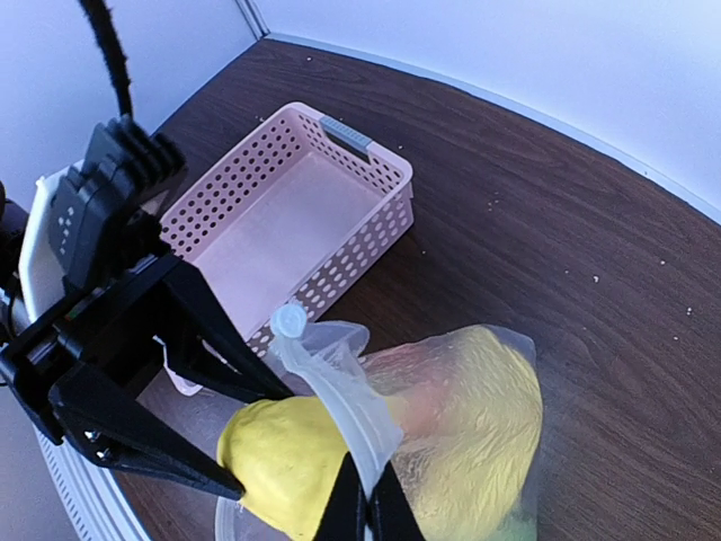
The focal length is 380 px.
Question: camera to pixel column 79, row 41 longer than camera to pixel column 349, row 139?
Answer: yep

Question: How far is pixel column 82, row 120 located from pixel column 79, row 41? A rough figure will do. Answer in a sentence.
Answer: It comes to 16 cm.

Question: Work out how far pixel column 452, row 254 is from pixel column 359, row 517. A rough figure will do. Tell me briefly.
Answer: Estimated: 34 cm.

Question: Which is at a greater distance from the camera, pixel column 563, row 152 or pixel column 359, row 517? Answer in a sentence.
Answer: Pixel column 563, row 152 is the farther one.

